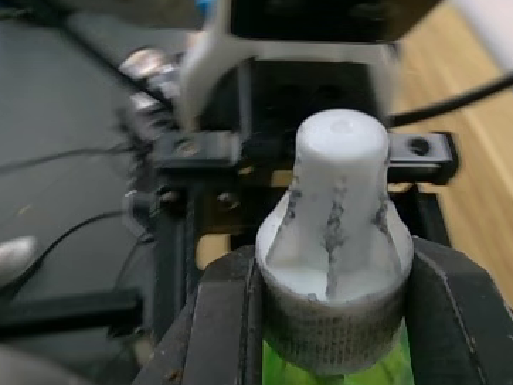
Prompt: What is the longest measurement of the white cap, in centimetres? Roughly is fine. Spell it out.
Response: Four centimetres.

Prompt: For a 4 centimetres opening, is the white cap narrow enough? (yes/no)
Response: Yes.

